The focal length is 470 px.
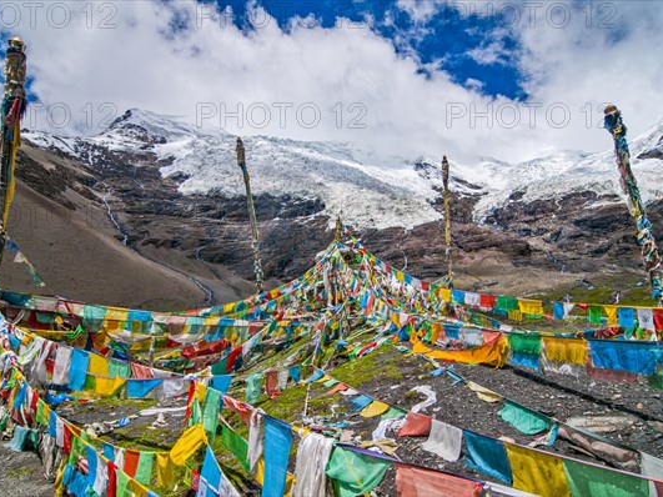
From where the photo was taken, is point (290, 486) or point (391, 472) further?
point (391, 472)

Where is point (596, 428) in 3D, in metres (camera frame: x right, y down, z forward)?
(4.08, 2.79, 7.43)

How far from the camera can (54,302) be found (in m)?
15.8

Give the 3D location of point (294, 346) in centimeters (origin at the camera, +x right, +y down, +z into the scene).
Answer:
(-132, 345, 1659)

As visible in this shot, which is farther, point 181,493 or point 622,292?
point 622,292

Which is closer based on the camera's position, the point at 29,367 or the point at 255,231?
the point at 29,367

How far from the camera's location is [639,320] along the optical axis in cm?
1256

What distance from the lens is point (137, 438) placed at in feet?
32.2

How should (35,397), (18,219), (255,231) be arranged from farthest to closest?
(18,219)
(255,231)
(35,397)

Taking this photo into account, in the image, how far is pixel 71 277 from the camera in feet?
195

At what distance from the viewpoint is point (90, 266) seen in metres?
65.0

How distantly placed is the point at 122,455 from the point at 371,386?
6.02m

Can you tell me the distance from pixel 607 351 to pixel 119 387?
8.72 m

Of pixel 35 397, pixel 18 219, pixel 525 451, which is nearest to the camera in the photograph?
pixel 525 451

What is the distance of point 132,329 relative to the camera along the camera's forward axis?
16.8 metres

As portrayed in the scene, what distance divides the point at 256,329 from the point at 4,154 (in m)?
9.84

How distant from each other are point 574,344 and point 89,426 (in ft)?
33.7

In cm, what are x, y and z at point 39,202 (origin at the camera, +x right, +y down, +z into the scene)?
(-4834, -751, 7698)

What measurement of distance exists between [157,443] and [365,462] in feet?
21.3

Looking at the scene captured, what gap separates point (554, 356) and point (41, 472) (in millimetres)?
9312

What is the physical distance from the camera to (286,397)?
1133cm

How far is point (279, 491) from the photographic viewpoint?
5.11 m

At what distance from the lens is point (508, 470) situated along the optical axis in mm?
4742
